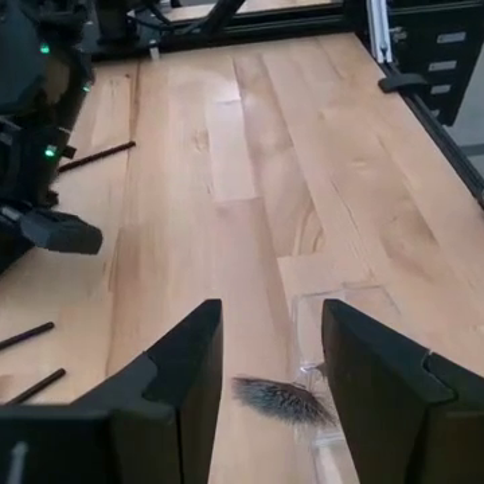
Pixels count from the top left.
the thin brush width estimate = 2 cm.
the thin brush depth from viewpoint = 29 cm.
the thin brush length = 6 cm.
